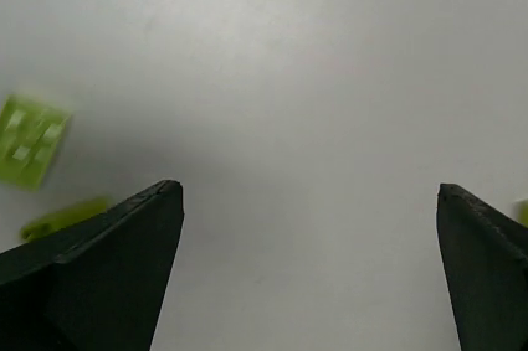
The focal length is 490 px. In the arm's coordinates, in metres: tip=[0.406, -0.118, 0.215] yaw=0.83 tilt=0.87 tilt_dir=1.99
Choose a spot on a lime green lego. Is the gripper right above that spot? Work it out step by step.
Lime green lego: pixel (29, 130)
Where the gripper would land: (195, 133)
Gap right in the picture: about -0.097 m
Gap up in the picture: about 0.006 m
Picture right, in the arm's axes = (cos(yaw), sin(yaw)) = (cos(0.83), sin(0.83)) = (0.675, 0.738)
Picture up, in the arm's axes = (-sin(yaw), cos(yaw)) = (-0.738, 0.675)
Move = gap right * picture right + gap up * picture up = -0.097 * (0.675, 0.738) + 0.006 * (-0.738, 0.675) = (-0.070, -0.068) m
New position = tip + move = (0.406, -0.118) + (-0.070, -0.068) = (0.336, -0.186) m
Length of the move = sqrt((-0.070)^2 + (-0.068)^2) = 0.098 m
Lined up (within 0.02 m)? 0.098 >= 0.02, so no
